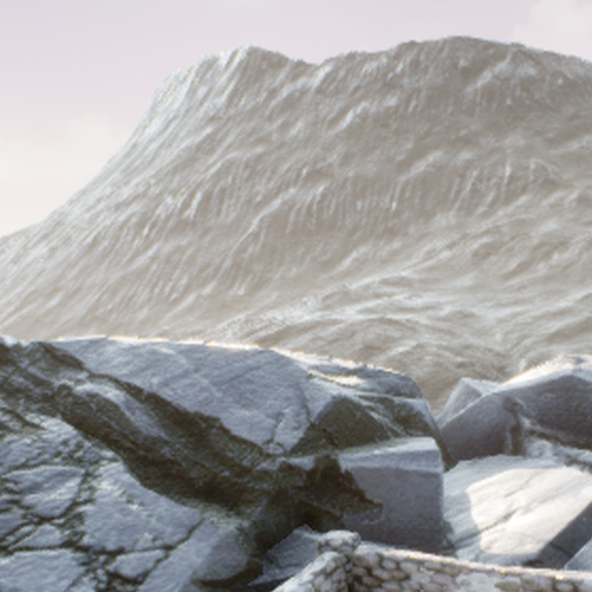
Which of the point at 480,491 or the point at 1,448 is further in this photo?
the point at 480,491

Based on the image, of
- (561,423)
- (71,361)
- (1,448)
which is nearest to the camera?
(1,448)

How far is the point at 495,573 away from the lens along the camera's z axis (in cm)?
1100

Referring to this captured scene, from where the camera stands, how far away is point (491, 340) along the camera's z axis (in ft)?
144

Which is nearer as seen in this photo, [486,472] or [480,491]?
[480,491]

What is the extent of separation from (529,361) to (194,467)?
2730 centimetres

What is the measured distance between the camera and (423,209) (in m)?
82.0

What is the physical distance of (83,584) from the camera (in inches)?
471

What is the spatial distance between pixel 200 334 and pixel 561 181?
4345 centimetres

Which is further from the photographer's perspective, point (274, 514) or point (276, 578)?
point (274, 514)

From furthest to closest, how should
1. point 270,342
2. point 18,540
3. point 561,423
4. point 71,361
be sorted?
point 270,342 → point 561,423 → point 71,361 → point 18,540

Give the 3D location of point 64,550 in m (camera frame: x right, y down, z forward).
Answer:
(-4.41, 4.87, 12.61)

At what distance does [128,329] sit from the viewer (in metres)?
82.4

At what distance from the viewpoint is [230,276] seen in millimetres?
83147

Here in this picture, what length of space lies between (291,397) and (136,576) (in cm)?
621

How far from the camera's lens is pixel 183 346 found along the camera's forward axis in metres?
18.5

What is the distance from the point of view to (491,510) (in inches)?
601

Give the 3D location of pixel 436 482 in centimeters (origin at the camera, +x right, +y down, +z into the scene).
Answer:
(315, 419, 1455)

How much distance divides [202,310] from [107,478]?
210 ft

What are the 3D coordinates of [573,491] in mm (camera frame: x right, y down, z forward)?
(6555, 4564, 14928)

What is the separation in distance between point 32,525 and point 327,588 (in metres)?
6.05

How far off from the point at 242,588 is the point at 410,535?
3948 millimetres

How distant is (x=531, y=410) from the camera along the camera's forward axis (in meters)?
19.9
